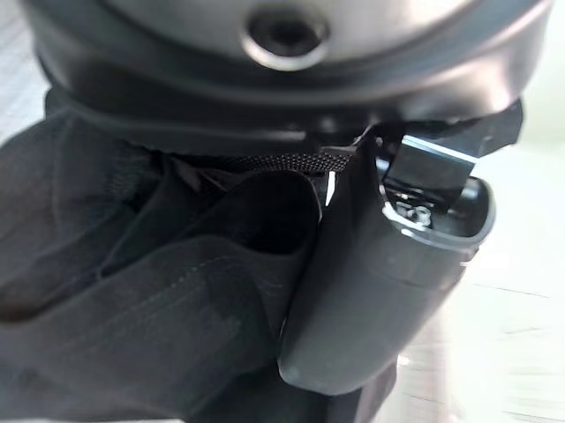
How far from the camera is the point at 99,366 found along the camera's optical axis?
7.9 cm

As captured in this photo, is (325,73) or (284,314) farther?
(284,314)

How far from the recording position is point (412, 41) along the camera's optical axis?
0.041 m

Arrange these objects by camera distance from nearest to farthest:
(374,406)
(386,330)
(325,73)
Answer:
1. (325,73)
2. (386,330)
3. (374,406)

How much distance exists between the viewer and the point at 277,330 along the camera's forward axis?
8.5 centimetres

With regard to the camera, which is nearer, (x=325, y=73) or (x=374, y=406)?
(x=325, y=73)

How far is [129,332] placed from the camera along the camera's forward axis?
0.077m

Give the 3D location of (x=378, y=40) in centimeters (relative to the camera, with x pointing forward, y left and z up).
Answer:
(4.1, -1.3, 2.8)

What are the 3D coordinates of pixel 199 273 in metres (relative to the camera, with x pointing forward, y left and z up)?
(0.075, 0.027, -0.015)

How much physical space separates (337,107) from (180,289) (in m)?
0.063

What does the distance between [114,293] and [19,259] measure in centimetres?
2.9

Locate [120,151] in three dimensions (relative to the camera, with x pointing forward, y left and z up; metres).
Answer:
(0.076, 0.050, 0.020)

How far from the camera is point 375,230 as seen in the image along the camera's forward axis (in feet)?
0.186

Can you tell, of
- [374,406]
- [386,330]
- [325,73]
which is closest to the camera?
[325,73]

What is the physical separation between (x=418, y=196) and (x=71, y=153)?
0.311ft

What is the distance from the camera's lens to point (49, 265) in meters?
0.076

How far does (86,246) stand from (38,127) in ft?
0.137

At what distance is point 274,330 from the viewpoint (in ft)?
0.277

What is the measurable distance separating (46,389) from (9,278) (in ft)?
0.119

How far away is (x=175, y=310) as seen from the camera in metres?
0.077

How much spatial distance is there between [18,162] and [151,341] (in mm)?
64

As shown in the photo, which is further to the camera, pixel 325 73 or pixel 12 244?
pixel 12 244

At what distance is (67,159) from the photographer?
0.253 feet
